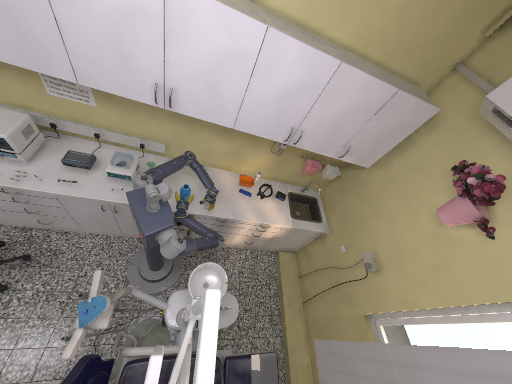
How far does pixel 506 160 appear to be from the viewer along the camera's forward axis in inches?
41.29

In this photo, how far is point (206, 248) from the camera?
4.505 feet

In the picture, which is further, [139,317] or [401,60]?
[139,317]

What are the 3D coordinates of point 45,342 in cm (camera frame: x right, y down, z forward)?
(-172.0, 123.0, 160.3)

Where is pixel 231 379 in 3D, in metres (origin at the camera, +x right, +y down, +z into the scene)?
(-0.194, 1.487, 1.555)

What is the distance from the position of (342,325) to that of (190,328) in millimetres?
1606

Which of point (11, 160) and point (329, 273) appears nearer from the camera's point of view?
point (11, 160)

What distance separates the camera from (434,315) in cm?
125.2

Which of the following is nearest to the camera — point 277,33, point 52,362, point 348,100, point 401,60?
point 277,33

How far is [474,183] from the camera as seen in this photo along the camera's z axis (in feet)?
3.40

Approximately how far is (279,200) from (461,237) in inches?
56.06

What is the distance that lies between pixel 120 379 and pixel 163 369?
268 mm

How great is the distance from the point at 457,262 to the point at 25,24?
8.318 ft

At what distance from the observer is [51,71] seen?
3.437 ft

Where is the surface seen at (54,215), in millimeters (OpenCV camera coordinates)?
(-1821, 212, 1772)

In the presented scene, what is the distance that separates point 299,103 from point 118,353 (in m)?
2.51

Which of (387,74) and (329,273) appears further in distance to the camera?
(329,273)

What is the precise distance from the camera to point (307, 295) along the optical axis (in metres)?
2.38

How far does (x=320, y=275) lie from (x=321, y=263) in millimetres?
132

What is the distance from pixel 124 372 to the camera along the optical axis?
1366mm

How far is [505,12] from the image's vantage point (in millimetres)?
1120

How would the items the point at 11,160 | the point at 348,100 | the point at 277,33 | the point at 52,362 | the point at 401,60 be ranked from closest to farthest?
the point at 277,33
the point at 348,100
the point at 401,60
the point at 11,160
the point at 52,362

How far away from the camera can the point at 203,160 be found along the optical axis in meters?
2.04
